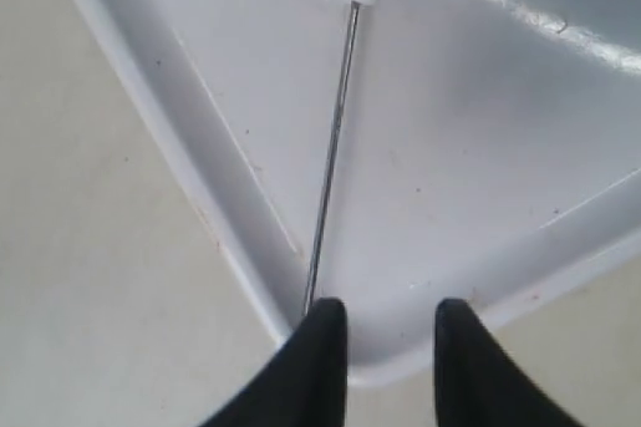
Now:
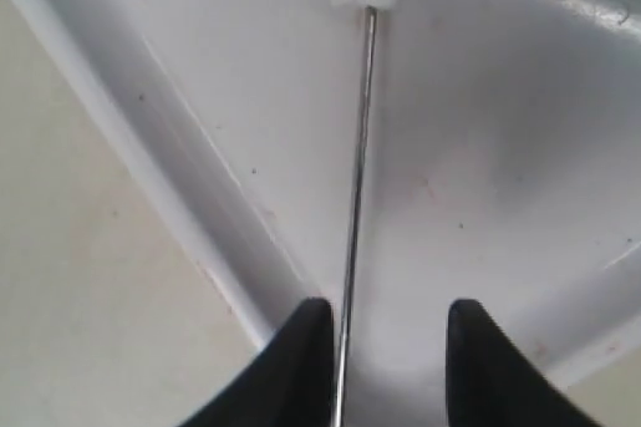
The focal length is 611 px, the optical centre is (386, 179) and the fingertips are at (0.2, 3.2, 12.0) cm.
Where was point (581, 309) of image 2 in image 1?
[513, 264]
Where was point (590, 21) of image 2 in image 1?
[534, 29]
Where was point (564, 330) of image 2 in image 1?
[497, 281]
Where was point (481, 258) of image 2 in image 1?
[433, 220]
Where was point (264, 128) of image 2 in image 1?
[260, 97]
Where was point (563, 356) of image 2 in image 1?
[494, 301]
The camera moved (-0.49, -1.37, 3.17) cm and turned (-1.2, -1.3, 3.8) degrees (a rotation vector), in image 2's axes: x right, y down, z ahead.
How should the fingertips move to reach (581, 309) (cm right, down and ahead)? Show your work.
Match in image 1: (513, 264)
Lens distortion: small
Corrected for the turn = (513, 264) rotated by (1.2, 1.3, -3.8) degrees = (532, 242)
Shift in y = 242 − 309 = -67 px
Pixels from centre = 242 − 179 = 63 px
Depth = (focal length × move down − pixels from centre × move ahead) ÷ shift = (611 × (-1.37) − 63 × 3.17) ÷ (-67) = (-837.07 − 199.71) ÷ (-67) = -1036.78 ÷ (-67) = 15.5 cm
Right of the camera = (x − centre x) × depth ÷ focal length = (581 − 386) × 15.5 ÷ 611 = 4.9 cm
Down from the camera = (y − centre y) × depth ÷ focal length = (309 − 179) × 15.5 ÷ 611 = 3.3 cm
Offset = (right, down, depth) − fingertips = (4.9, 3.3, 15.5) − (0.2, 3.2, 12.0) = (4.7, 0.1, 3.5) cm
Between the fingers? no
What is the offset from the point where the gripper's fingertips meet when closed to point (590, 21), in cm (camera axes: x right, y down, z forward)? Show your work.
Match in image 1: (534, 29)
Lens distortion: small
Corrected for the turn = (534, 29) rotated by (1.2, 1.3, -3.8) degrees = (539, 4)
Shift in x = 539 − 590 = -51 px
Pixels from centre = 539 − 386 = 153 px
Depth = (focal length × move right − pixels from centre × move ahead) ÷ shift = (611 × (-0.49) − 153 × 3.17) ÷ (-51) = (-299.39 − 485.01) ÷ (-51) = -784.4 ÷ (-51) = 15.4 cm
Right of the camera = (x − centre x) × depth ÷ focal length = (590 − 386) × 15.4 ÷ 611 = 5.1 cm
Down from the camera = (y − centre y) × depth ÷ focal length = (21 − 179) × 15.4 ÷ 611 = -4.0 cm
Offset = (right, down, depth) − fingertips = (5.1, -4.0, 15.4) − (0.2, 3.2, 12.0) = (4.9, -7.2, 3.4) cm
Between the fingers? no
